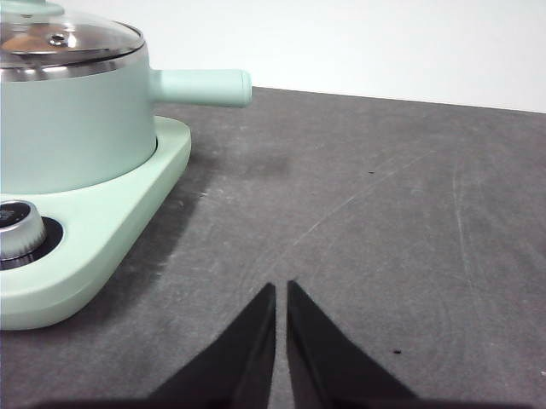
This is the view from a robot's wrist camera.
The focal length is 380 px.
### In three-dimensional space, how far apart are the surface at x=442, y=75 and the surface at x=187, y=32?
44.6 cm

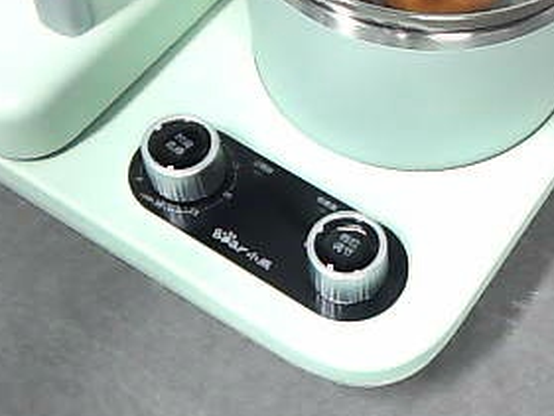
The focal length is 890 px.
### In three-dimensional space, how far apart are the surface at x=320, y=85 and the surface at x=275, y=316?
9.6 cm

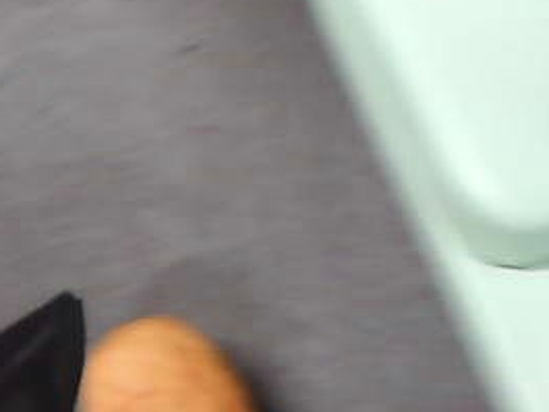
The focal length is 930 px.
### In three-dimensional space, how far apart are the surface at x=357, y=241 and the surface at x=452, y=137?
9.0 cm

